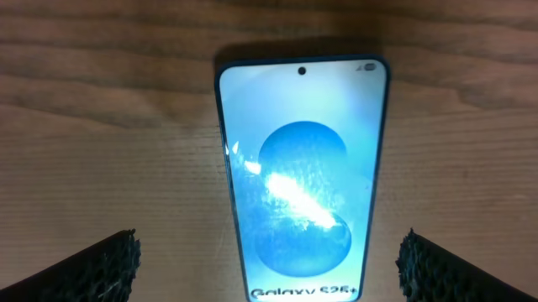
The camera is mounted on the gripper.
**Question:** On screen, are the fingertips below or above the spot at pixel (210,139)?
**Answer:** below

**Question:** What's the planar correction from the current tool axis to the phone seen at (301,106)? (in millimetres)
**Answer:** 14 to the right, 36 up

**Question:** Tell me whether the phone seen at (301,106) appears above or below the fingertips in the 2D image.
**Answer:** above

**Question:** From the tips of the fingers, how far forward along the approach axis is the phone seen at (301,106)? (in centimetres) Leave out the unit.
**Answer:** 4.9

